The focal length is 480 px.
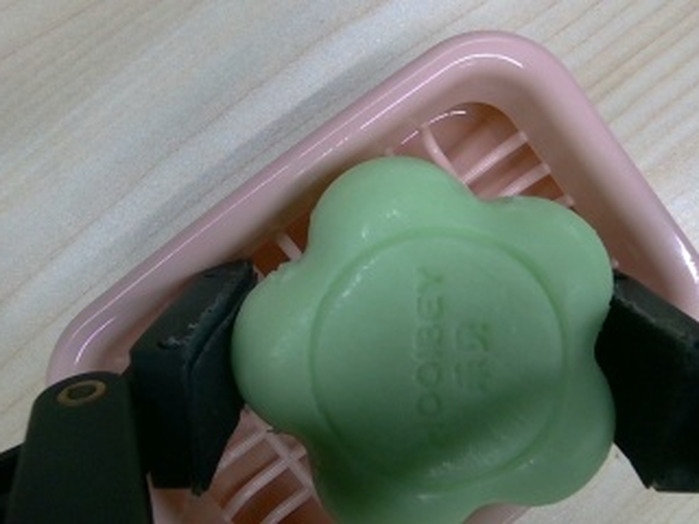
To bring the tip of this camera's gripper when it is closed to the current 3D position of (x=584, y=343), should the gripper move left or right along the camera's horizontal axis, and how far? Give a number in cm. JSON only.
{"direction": "right", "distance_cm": 2.2}

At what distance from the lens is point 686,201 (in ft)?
0.412

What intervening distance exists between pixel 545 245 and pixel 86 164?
11.2cm

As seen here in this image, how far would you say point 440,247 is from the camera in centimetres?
6.8

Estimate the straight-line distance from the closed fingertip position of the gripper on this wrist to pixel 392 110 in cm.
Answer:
4.3

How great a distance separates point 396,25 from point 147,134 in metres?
0.070

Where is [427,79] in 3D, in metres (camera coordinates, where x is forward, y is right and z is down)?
(0.092, 0.015, -0.036)

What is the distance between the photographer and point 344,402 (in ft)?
0.229

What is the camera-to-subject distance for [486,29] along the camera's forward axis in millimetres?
123

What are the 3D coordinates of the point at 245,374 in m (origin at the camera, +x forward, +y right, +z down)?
(0.072, -0.015, 0.017)

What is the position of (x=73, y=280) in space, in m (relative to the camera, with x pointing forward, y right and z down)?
(0.123, -0.070, 0.005)

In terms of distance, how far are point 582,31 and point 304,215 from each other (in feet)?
0.298

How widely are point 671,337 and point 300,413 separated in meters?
0.055

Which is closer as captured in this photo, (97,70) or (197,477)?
(197,477)

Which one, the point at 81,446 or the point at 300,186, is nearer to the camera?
the point at 81,446

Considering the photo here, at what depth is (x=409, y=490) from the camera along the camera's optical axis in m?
0.070

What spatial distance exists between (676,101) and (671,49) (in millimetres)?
14

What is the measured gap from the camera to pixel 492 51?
91mm

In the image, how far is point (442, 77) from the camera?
3.64 inches

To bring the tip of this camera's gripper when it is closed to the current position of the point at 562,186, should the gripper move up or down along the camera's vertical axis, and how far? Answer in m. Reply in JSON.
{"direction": "up", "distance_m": 0.025}

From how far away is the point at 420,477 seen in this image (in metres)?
0.070

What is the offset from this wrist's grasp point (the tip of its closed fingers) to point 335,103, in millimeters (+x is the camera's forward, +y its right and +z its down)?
(10, -17, -48)

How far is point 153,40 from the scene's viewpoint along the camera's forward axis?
12.1 centimetres

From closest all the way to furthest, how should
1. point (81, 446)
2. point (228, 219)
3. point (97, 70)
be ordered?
point (81, 446) → point (228, 219) → point (97, 70)

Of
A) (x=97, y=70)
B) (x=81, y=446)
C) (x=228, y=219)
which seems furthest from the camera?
(x=97, y=70)

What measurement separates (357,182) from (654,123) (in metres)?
0.101

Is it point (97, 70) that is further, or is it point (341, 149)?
point (97, 70)
